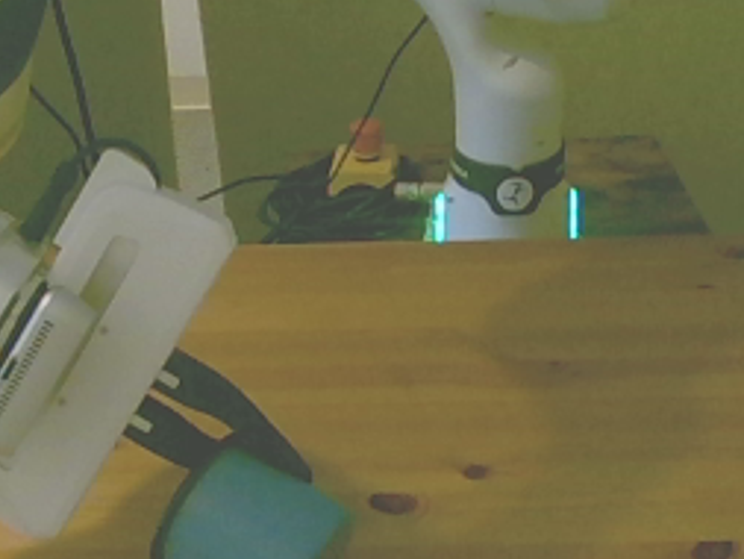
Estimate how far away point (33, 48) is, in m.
0.52
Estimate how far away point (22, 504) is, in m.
0.60
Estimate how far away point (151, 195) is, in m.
0.56
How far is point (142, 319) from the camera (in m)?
0.58
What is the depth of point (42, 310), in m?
0.57
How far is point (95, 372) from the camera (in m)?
0.58
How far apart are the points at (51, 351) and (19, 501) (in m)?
0.09
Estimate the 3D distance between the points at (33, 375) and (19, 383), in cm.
0.9
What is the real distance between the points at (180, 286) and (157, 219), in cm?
3.6
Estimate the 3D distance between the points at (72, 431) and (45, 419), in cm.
1.5
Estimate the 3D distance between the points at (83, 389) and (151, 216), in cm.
9.8
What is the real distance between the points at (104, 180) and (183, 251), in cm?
5.2
